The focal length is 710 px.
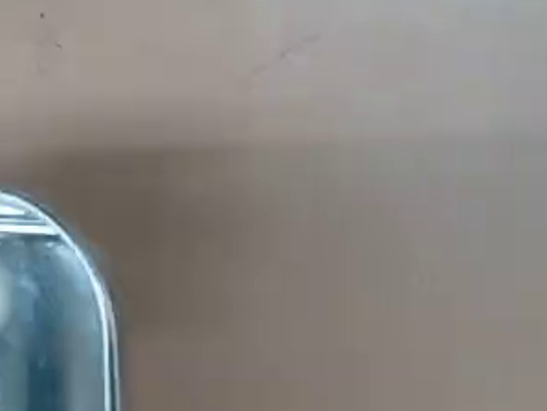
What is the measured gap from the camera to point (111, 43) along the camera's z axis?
381 mm

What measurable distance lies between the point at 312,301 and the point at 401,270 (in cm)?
5.2

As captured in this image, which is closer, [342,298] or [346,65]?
[346,65]

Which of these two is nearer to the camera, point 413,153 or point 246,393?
point 413,153

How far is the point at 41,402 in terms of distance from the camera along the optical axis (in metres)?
0.194

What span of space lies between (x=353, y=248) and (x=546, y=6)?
15.3cm

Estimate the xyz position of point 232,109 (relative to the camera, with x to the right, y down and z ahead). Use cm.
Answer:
(-2.3, -5.1, 39.0)

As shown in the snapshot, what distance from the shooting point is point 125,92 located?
38.7 cm

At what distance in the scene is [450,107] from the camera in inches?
15.44

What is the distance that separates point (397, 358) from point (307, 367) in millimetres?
52

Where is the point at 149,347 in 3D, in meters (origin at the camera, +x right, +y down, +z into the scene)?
(-0.074, 0.085, 0.417)

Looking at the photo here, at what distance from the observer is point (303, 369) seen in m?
0.422

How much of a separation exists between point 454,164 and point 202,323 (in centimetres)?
16.4

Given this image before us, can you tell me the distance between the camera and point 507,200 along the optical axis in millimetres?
403

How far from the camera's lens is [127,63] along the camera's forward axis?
384 mm

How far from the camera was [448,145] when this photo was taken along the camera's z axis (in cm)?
39.6

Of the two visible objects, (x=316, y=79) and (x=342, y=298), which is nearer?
(x=316, y=79)

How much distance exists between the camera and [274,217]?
0.402 m

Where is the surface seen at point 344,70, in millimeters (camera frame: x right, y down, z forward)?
(35, -70, 387)

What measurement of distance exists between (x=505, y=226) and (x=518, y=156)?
0.038m

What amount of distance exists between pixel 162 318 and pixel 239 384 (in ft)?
0.204
